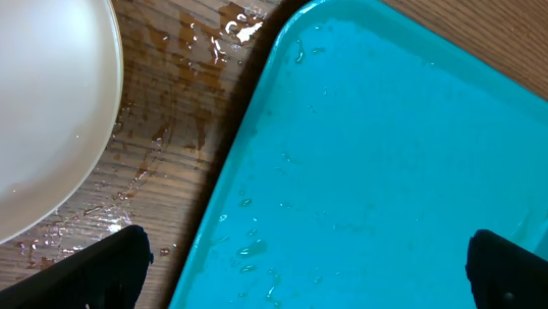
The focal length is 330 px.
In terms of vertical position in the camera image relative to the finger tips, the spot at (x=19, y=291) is further down.
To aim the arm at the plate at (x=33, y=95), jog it 5 inches to the left and 1 inch up.
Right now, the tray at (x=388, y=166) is 7 inches from the gripper tips.
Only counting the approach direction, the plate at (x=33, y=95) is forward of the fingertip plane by 3 inches.
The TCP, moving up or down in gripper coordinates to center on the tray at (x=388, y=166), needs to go 3 inches down.
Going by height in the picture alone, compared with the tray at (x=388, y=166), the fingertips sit lower.
